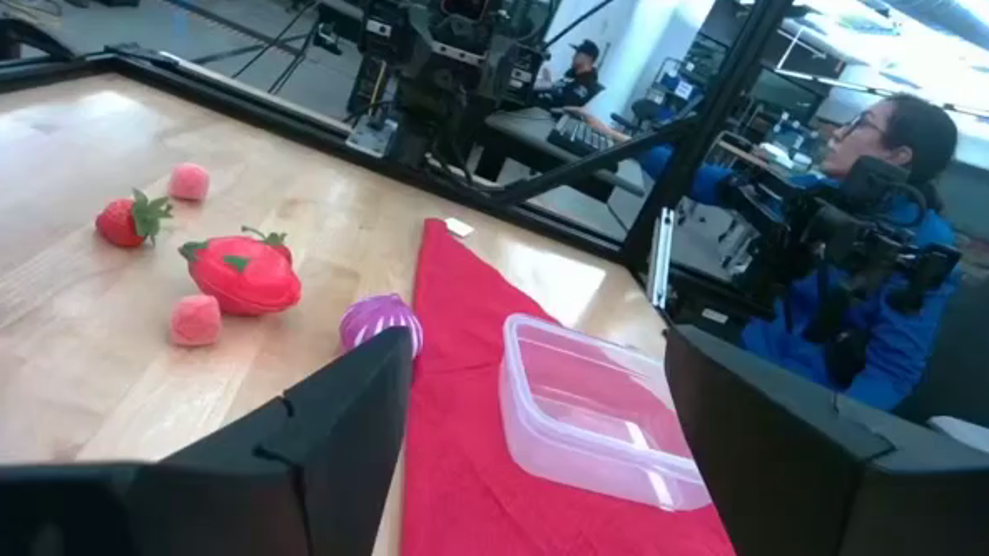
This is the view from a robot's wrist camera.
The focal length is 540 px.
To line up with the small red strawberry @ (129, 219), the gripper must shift left.
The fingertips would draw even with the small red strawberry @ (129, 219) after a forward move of 0.247 m.
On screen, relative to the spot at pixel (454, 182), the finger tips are lower.
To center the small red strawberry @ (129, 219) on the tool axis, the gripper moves 0.255 m left and 0.041 m down.
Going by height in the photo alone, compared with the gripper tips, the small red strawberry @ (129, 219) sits higher.
